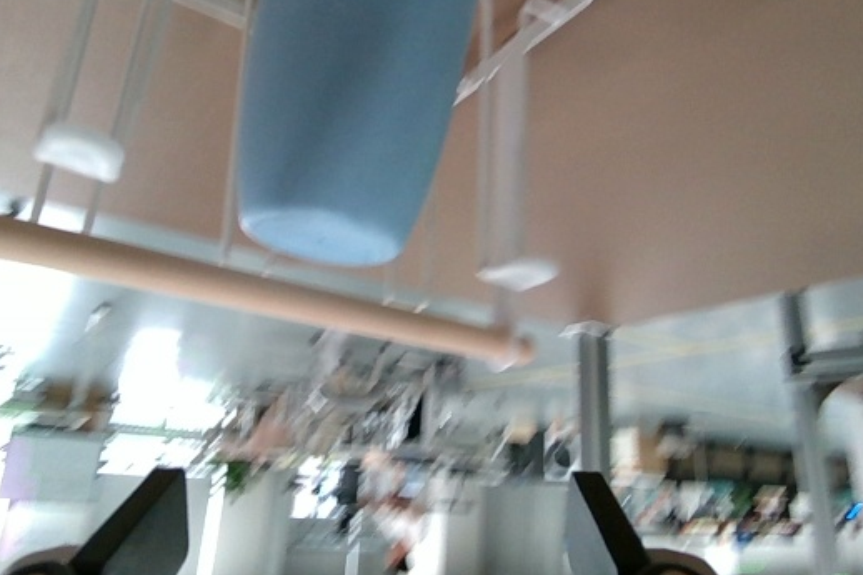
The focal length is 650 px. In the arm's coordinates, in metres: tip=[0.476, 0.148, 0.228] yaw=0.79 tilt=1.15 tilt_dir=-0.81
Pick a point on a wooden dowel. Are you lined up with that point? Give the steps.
Wooden dowel: at (185, 274)
Going straight down, the gripper lands at: (418, 6)
Gap right in the picture ≈ -0.074 m
Gap up in the picture ≈ -0.033 m
Picture right, in the arm's axes = (cos(yaw), sin(yaw)) = (cos(0.79), sin(0.79)) = (0.704, 0.710)
Picture up, in the arm's axes = (-sin(yaw), cos(yaw)) = (-0.710, 0.704)
Move = gap right * picture right + gap up * picture up = -0.074 * (0.704, 0.710) + (-0.033) * (-0.710, 0.704) = (-0.029, -0.076) m
Goal = tip + move = (0.476, 0.148) + (-0.029, -0.076) = (0.447, 0.072) m
Distance to move = sqrt((-0.029)^2 + (-0.076)^2) = 0.081 m
Lined up (within 0.02 m)? 0.081 >= 0.02, so no
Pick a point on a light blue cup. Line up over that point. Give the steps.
Light blue cup: at (352, 84)
Going straight down, the gripper lands at: (418, 6)
Gap right in the picture ≈ -0.018 m
Gap up in the picture ≈ 0.003 m
Picture right, in the arm's axes = (cos(yaw), sin(yaw)) = (cos(0.79), sin(0.79)) = (0.704, 0.710)
Picture up, in the arm's axes = (-sin(yaw), cos(yaw)) = (-0.710, 0.704)
Move = gap right * picture right + gap up * picture up = -0.018 * (0.704, 0.710) + 0.003 * (-0.710, 0.704) = (-0.015, -0.011) m
Goal = tip + move = (0.476, 0.148) + (-0.015, -0.011) = (0.461, 0.137) m
Distance to move = sqrt((-0.015)^2 + (-0.011)^2) = 0.019 m
Lined up before moving (within 0.02 m)? 0.019 < 0.02, so yes
